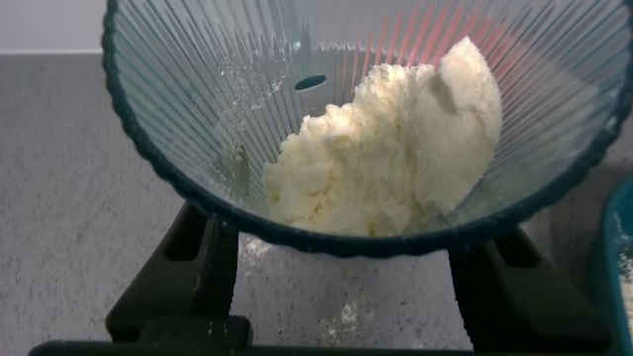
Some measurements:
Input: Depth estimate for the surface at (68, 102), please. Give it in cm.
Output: About 44.3 cm from the camera.
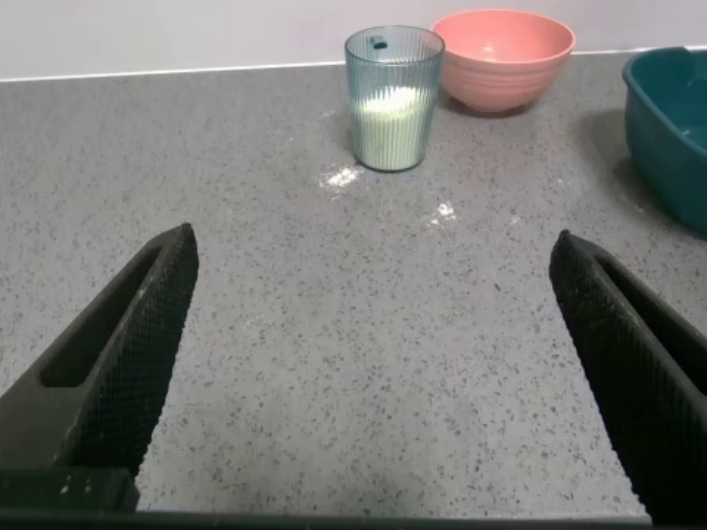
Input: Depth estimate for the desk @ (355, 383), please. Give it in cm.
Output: About 29.8 cm from the camera.
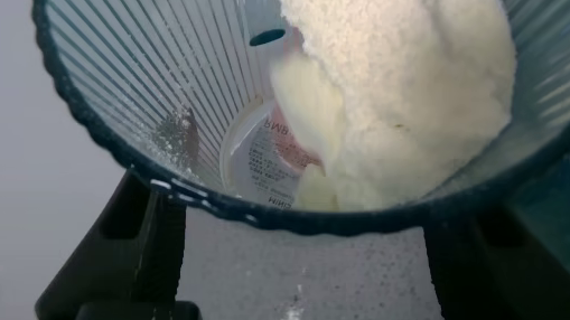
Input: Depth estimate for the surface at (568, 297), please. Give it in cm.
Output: About 7.2 cm from the camera.
